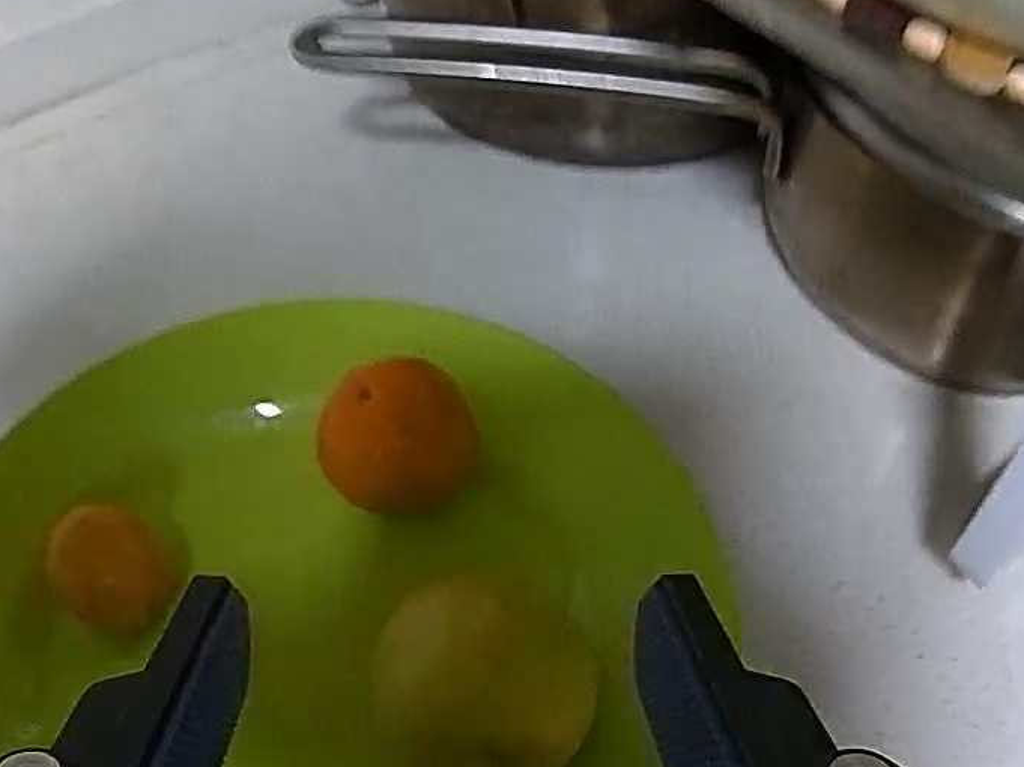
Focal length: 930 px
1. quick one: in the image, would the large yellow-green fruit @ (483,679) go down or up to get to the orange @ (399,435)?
Up.
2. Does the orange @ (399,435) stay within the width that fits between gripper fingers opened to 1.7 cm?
No.
